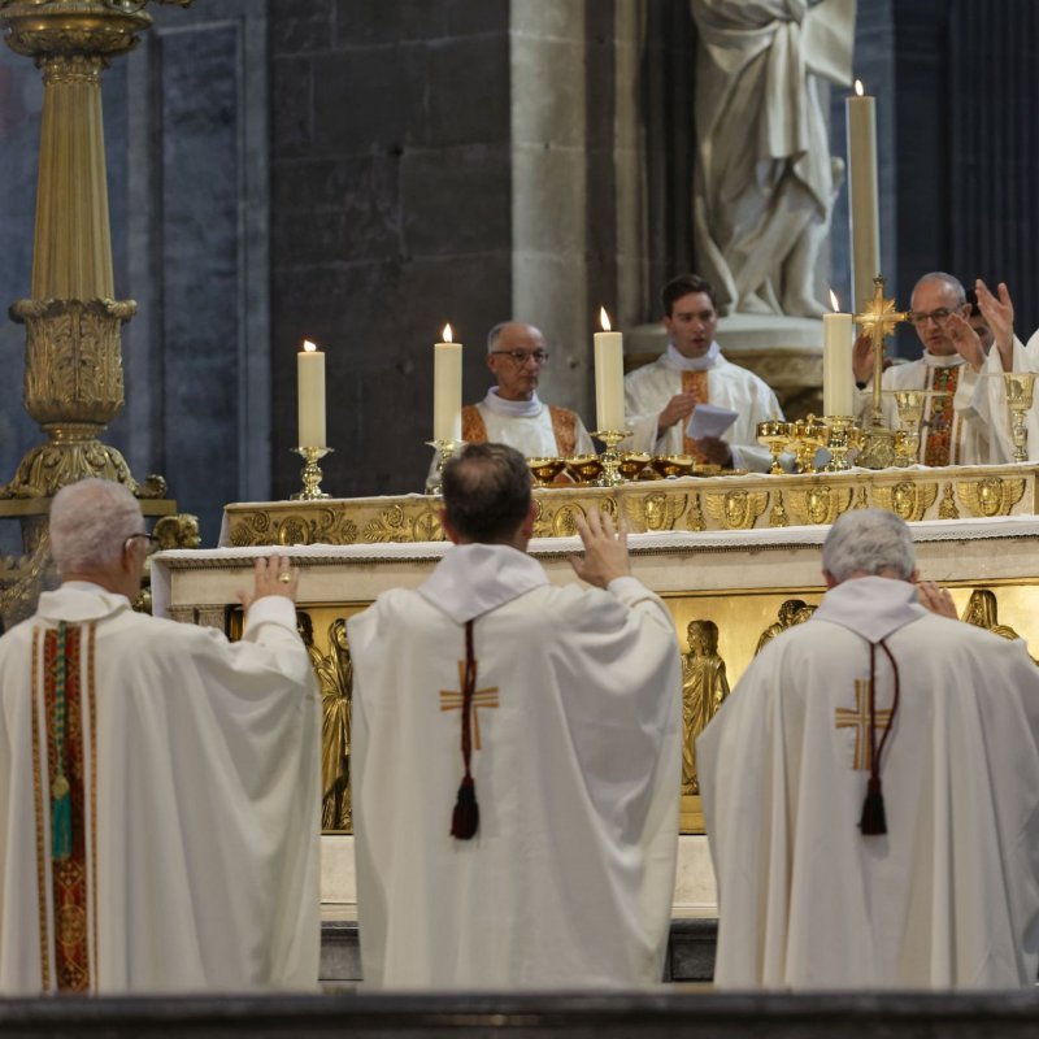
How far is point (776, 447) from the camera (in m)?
14.671
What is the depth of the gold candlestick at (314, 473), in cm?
1560.5
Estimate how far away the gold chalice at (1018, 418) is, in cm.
1412.2
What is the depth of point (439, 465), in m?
15.021
